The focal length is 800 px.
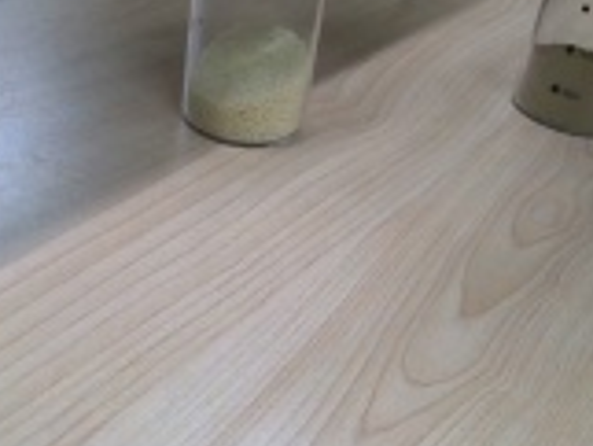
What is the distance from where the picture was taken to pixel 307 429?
0.26 m

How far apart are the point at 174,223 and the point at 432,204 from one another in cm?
12.4

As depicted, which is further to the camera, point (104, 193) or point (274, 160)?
point (274, 160)

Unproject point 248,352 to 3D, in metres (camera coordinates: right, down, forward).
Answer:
(-0.018, 0.046, 0.286)

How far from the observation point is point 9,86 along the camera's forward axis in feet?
1.37

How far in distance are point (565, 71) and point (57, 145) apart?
0.912ft

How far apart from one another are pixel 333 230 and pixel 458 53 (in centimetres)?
23.9

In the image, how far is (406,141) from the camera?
1.419 ft

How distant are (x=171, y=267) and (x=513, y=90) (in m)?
0.28

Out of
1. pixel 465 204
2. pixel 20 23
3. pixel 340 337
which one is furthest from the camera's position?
pixel 20 23

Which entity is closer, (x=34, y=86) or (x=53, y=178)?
(x=53, y=178)

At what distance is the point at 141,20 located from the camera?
0.51 meters

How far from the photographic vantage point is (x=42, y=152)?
1.209 ft

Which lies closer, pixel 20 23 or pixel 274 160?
pixel 274 160

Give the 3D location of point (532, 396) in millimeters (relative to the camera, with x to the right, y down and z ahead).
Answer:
(81, 60, 294)

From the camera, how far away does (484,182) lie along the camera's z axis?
0.41 metres

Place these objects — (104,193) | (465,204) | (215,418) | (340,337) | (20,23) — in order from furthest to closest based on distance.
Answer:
(20,23)
(465,204)
(104,193)
(340,337)
(215,418)

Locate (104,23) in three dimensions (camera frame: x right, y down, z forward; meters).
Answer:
(-0.124, -0.128, 0.503)

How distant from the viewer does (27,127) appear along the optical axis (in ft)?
1.26

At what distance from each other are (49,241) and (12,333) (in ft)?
0.18

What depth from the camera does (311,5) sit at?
14.82 inches

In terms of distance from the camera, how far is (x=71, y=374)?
262 millimetres

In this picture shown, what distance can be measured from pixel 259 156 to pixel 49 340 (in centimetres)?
16.0
